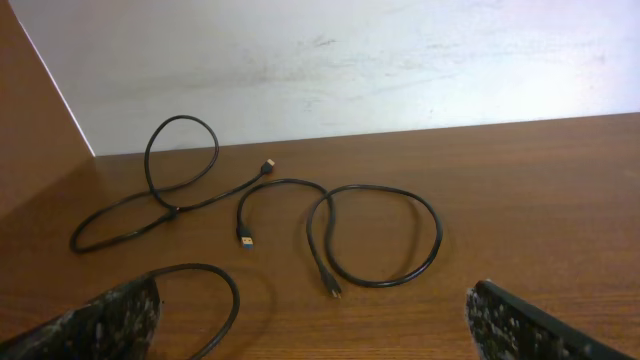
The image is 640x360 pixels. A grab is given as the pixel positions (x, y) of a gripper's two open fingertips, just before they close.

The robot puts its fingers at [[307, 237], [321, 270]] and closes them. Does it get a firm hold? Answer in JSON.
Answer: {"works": false, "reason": "too_narrow"}

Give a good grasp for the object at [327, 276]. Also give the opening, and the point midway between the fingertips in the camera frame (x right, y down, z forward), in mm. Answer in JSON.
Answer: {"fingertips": [[301, 257], [325, 250]], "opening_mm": 27, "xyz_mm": [-8, 79, 353]}

